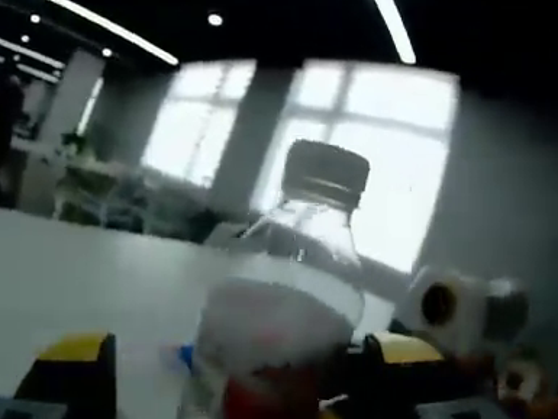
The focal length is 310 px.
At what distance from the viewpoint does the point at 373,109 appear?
262.6 centimetres

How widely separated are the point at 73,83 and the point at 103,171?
312.2 centimetres

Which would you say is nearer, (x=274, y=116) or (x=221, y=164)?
(x=274, y=116)

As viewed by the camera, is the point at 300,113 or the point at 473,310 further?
the point at 300,113

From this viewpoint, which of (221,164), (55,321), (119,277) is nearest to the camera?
(55,321)

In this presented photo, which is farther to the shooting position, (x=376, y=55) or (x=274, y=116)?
(x=274, y=116)

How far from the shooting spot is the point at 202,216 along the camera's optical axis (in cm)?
274.7

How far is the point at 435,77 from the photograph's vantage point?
91.44 inches

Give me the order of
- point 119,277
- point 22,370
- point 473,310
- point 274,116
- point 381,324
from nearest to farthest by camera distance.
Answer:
1. point 473,310
2. point 22,370
3. point 119,277
4. point 381,324
5. point 274,116

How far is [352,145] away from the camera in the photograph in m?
2.681

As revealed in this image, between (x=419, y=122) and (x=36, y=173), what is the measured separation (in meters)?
3.579

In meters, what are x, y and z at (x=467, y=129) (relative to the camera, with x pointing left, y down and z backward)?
(-1.566, -0.632, -2.126)

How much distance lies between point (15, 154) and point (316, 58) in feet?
10.763

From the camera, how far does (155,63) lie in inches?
191.78

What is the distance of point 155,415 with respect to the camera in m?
0.335

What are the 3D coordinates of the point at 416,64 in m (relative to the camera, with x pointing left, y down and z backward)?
(-1.317, -1.315, -2.431)

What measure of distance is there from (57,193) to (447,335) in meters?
3.361

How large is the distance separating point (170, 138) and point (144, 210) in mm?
1793

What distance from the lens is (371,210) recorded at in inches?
98.01

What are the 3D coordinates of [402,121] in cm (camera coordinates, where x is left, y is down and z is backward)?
(-108.9, -75.4, -245.9)

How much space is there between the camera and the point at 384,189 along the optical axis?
2.461m

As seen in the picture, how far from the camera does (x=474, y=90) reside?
2107 millimetres

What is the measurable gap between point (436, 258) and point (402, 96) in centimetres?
141.7
